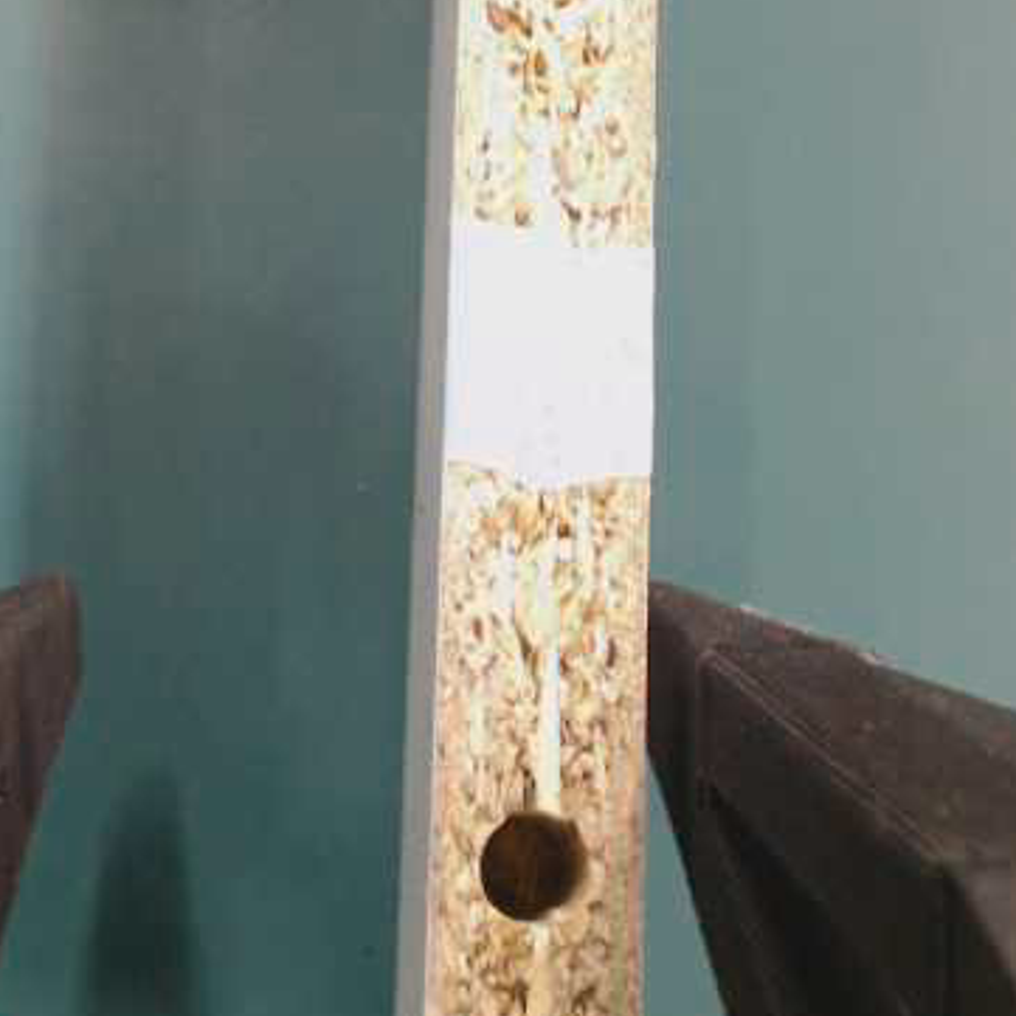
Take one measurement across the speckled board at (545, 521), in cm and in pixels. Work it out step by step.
Real span ≈ 1.7 cm
Endpoints: (418, 519), (646, 523)
Span in the image = sqrt((646 - 418)^2 + (523 - 519)^2) = 228 px
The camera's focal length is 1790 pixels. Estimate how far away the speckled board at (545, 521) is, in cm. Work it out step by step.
Distance = focal length * real span / span in the image = 1790 * 1.7 / 228 = 13.3 cm
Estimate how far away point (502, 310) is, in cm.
13.8
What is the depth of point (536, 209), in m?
0.14
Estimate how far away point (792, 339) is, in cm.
19.1
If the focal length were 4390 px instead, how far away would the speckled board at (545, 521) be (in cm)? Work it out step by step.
Distance = focal length * real span / span in the image = 4390 * 1.7 / 228 = 32.7 cm
